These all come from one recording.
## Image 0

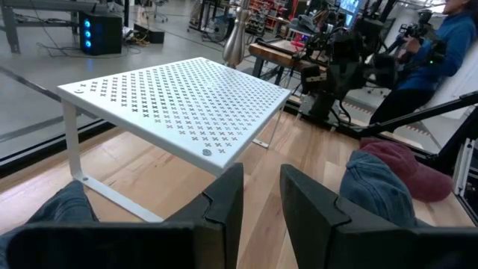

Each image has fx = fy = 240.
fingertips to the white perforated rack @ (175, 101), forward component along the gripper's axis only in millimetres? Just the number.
221

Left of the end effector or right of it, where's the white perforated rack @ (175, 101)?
left

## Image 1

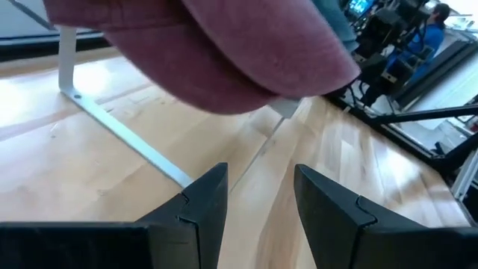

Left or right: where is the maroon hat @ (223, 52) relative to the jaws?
left

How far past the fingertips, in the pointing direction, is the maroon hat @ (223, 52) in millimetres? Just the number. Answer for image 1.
66

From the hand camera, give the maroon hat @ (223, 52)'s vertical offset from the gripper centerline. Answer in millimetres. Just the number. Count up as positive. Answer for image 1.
+54

